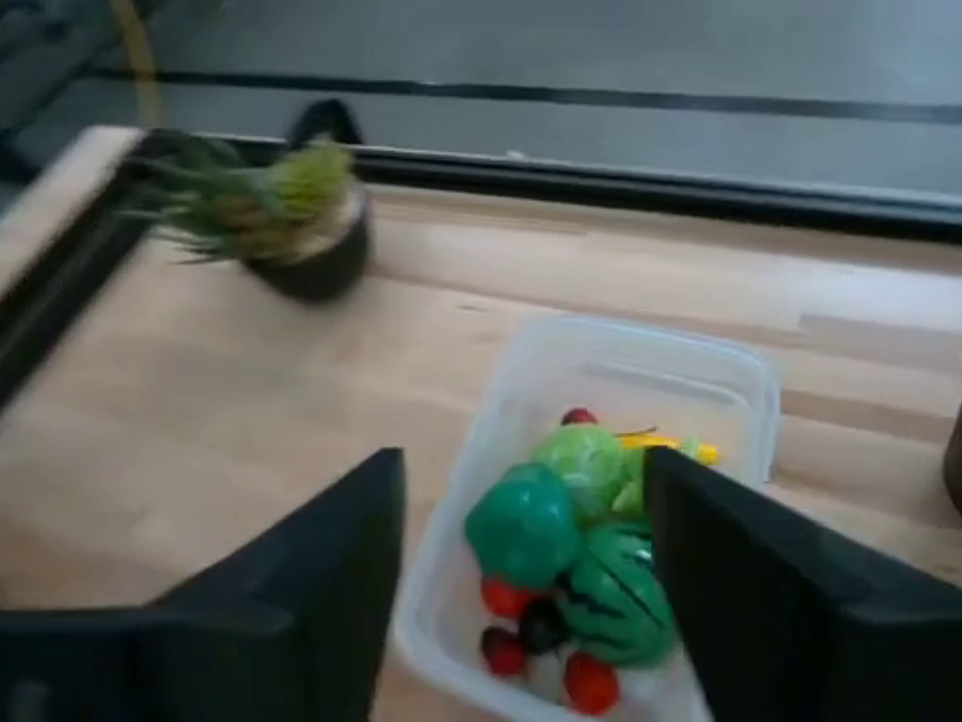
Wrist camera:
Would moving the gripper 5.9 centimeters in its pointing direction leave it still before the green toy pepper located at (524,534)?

Yes

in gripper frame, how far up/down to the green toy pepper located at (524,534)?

10.3 centimeters down

